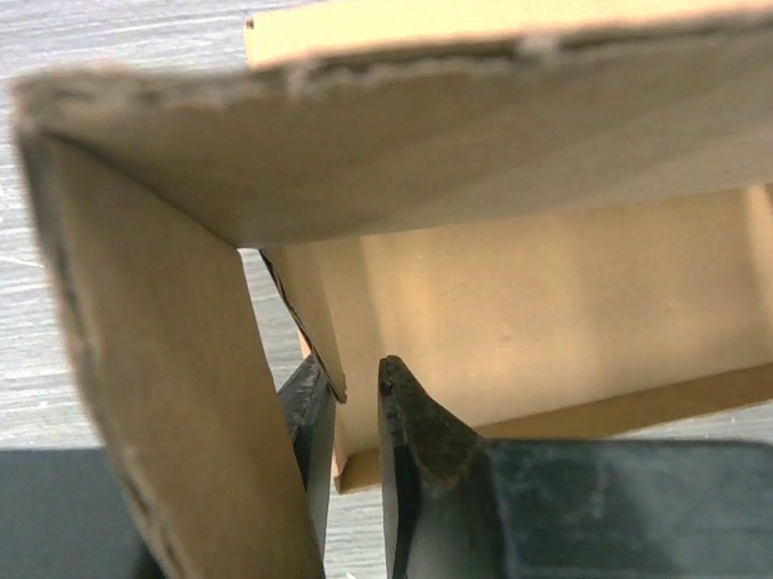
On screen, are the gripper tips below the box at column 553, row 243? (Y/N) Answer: Y.
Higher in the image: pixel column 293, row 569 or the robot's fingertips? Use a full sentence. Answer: In the image, the robot's fingertips appear higher than pixel column 293, row 569.
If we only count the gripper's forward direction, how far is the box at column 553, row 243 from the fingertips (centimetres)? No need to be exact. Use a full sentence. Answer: For the fingertips to be even with the box at column 553, row 243, the arm must advance 11 centimetres.
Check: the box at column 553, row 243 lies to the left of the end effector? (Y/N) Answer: N
